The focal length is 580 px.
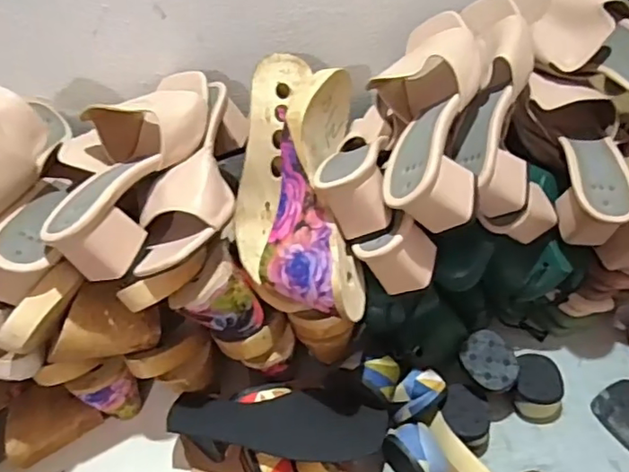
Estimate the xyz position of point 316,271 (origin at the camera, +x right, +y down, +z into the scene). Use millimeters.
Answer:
(2, 29, 480)

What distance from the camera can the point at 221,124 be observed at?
585 millimetres

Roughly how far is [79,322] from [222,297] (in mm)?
122

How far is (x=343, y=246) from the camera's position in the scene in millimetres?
495

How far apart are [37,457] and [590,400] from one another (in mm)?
564

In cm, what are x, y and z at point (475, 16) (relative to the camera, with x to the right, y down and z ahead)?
(16.8, -22.9, 59.8)

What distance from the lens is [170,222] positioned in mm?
519

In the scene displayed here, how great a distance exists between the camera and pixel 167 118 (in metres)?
0.506

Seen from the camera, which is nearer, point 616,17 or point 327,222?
point 327,222

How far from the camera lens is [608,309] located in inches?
25.33

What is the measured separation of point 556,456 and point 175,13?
22.83 inches

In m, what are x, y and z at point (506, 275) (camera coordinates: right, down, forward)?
(0.200, 0.042, 0.594)

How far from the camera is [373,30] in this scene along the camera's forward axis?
632 mm

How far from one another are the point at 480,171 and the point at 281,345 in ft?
0.829

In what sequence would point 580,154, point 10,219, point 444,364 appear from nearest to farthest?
point 10,219 → point 580,154 → point 444,364

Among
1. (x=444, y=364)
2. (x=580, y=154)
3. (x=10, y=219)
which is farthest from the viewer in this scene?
(x=444, y=364)

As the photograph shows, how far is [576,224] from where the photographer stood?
53.5 centimetres

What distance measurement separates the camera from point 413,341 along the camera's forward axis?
2.042 feet

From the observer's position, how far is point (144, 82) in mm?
616

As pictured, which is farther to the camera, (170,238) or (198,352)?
(198,352)

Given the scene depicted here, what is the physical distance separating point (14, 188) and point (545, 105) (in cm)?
48.0

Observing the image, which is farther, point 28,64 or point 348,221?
point 28,64
